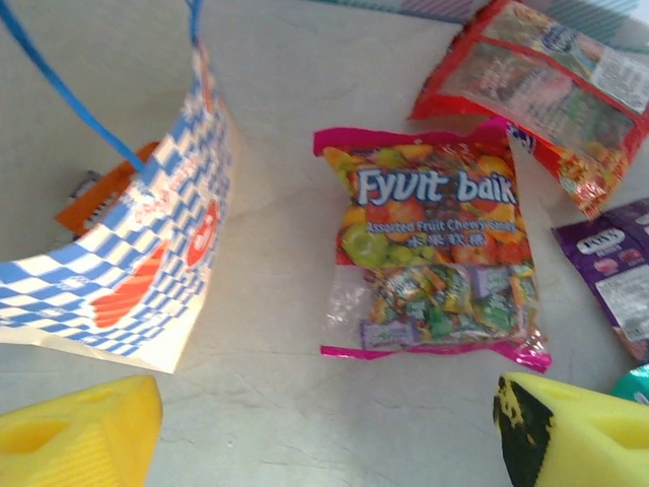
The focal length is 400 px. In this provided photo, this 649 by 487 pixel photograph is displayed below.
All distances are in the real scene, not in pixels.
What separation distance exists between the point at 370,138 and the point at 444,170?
0.259ft

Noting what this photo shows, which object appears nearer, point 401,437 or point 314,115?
point 401,437

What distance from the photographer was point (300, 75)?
1.629 feet

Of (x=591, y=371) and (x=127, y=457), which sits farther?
(x=591, y=371)

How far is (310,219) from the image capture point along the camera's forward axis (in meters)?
0.44

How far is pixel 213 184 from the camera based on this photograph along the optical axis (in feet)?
0.87

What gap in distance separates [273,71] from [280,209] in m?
0.19

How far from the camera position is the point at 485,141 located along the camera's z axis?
41.0 cm

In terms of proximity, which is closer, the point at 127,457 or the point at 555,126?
the point at 127,457

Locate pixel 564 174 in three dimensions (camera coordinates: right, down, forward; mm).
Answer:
(235, -68, 379)

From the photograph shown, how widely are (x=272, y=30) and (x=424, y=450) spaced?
20.49 inches

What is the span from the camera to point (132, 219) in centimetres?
17.7

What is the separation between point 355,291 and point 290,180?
0.16 meters

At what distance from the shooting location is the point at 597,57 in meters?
0.41

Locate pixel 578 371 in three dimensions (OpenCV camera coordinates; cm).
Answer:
(24.5, 12.0, 37.4)

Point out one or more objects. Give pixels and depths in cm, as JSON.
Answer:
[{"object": "pink-edged fruit candy packet", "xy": [436, 254], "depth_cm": 35.1}, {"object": "bag", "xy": [152, 254], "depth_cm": 21.2}, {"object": "red packet", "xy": [537, 81], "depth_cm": 39.6}]

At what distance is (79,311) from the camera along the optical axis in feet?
0.68

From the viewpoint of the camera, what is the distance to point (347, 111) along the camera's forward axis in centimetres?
47.6
